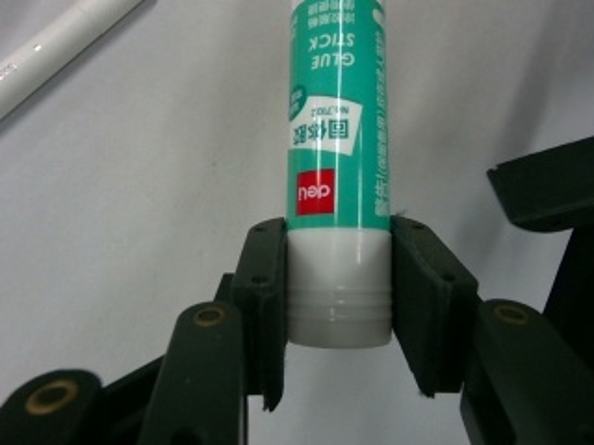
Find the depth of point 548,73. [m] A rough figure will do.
0.17 m

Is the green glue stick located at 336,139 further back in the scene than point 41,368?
no

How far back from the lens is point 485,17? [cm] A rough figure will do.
17 cm

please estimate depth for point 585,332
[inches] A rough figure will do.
6 in

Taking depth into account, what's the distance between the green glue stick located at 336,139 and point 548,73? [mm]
147 mm

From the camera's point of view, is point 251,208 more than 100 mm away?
yes

